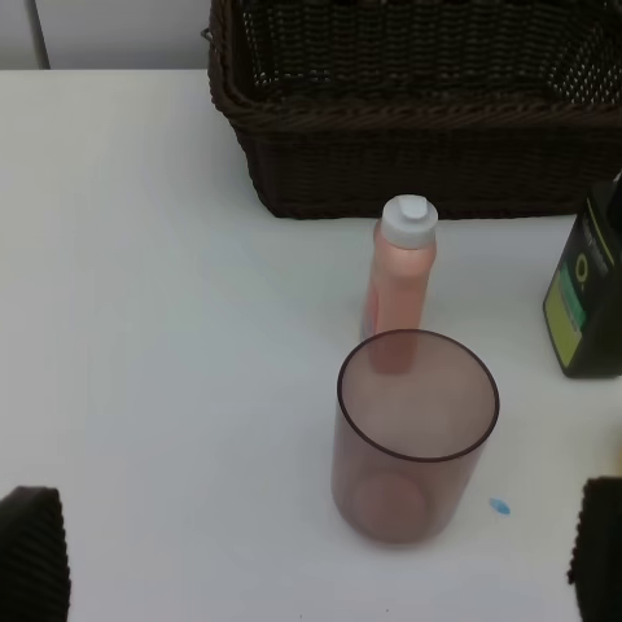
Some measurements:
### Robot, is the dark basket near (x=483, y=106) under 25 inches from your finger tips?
yes

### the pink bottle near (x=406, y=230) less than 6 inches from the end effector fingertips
no

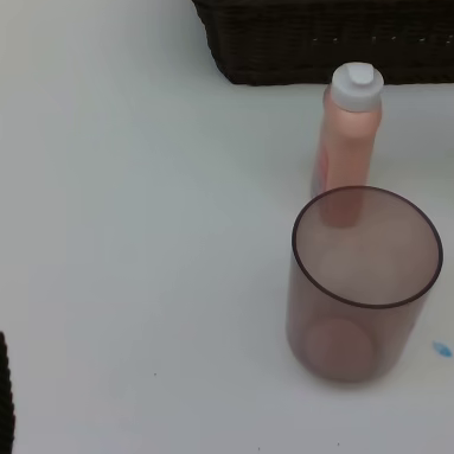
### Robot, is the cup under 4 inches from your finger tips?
no

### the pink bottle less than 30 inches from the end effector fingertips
yes

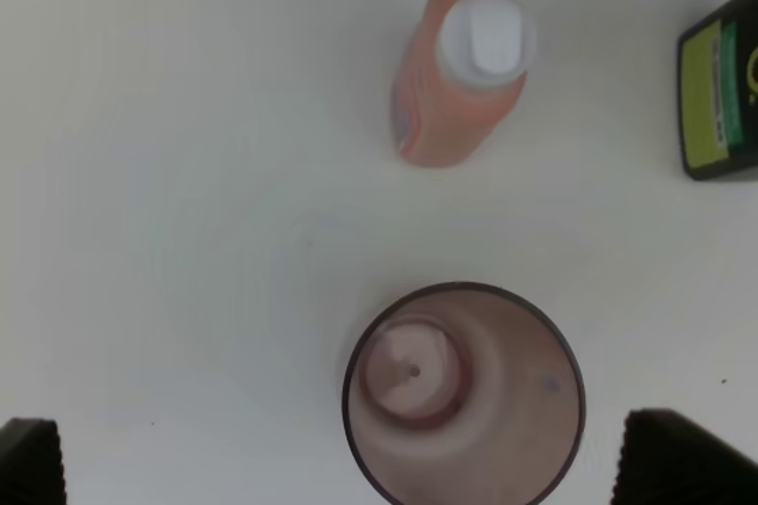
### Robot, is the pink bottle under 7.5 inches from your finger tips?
yes

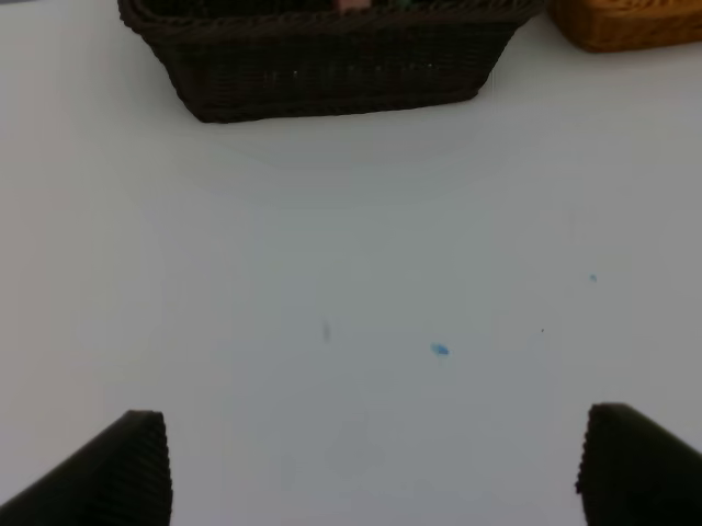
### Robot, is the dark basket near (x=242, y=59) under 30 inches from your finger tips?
yes

